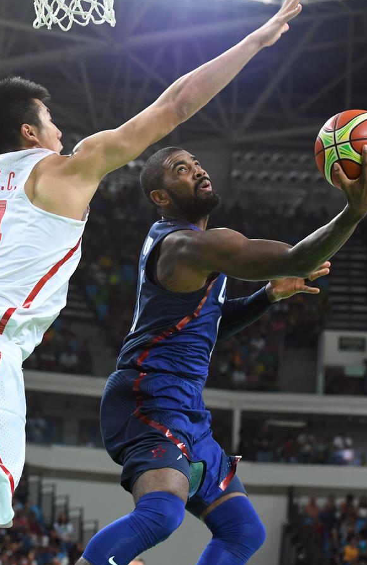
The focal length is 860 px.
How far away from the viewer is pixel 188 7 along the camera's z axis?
74.1 feet

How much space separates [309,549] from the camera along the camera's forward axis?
19170 millimetres

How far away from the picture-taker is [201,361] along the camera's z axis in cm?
455

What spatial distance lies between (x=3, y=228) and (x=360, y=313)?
2322 cm

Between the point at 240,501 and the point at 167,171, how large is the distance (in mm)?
1800

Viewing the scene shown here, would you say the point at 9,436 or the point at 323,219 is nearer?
the point at 9,436

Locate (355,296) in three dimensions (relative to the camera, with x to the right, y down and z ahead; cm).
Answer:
(541, 45, 2710)

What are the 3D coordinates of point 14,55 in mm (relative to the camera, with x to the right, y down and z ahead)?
(-5147, -6930, 26391)

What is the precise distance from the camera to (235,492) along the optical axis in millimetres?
4532

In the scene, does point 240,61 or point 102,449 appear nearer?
point 240,61

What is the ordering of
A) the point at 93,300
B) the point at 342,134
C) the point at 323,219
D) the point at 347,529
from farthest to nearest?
the point at 323,219
the point at 93,300
the point at 347,529
the point at 342,134

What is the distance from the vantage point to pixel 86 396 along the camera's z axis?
874 inches

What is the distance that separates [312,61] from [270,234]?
18.8ft

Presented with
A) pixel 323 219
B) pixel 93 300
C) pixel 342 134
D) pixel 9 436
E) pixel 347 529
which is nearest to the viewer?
pixel 9 436

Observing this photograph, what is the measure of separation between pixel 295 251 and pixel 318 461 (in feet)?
61.6

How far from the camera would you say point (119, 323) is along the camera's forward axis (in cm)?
2336

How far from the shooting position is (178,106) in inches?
152

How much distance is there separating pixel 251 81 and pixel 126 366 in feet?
83.8

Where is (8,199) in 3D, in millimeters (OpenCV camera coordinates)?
(-770, -365, 3809)

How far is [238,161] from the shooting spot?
31772 millimetres

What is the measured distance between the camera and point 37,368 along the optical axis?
22.1 meters

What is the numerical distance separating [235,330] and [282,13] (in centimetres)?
182

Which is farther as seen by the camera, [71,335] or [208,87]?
[71,335]
